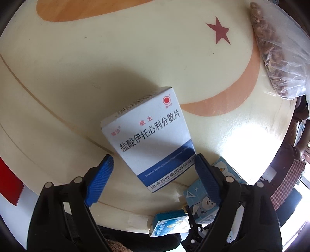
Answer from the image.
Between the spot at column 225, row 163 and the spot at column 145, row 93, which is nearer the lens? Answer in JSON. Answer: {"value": "spot at column 145, row 93"}
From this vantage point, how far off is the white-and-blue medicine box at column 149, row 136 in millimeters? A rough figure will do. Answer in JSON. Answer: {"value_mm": 94}
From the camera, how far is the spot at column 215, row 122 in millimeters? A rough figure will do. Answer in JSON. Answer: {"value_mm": 131}
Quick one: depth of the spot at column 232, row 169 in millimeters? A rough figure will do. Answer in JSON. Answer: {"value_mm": 124}
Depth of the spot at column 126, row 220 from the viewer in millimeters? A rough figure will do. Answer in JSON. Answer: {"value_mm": 176}
